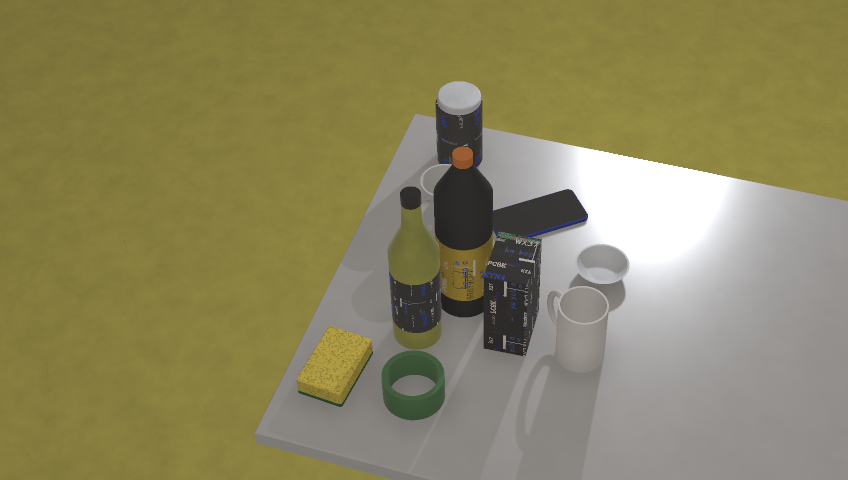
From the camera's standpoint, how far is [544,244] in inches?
92.39

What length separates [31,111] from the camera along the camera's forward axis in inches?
152.70

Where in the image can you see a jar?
[459,121]

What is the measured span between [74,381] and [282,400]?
4.070 feet

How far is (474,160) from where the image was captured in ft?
8.042

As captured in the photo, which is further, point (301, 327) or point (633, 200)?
point (301, 327)

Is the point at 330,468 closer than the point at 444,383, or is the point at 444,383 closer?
the point at 444,383

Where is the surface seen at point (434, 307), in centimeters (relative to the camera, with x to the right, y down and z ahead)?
(1.6, 10.1, 215.0)

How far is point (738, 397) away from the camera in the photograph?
6.965ft

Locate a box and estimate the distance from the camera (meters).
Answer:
(511, 293), 2.089 meters

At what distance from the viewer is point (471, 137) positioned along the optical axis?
2.408 m

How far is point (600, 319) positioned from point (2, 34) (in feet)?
8.530

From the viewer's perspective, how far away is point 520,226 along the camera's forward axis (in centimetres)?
236.5

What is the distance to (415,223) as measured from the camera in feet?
6.672

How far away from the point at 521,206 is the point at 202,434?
3.572 feet

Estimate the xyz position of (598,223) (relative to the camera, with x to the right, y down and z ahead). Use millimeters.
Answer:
(289, -27, 2375)

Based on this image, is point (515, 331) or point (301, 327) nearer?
point (515, 331)

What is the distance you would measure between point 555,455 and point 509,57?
2.079m

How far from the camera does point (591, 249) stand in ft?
7.577
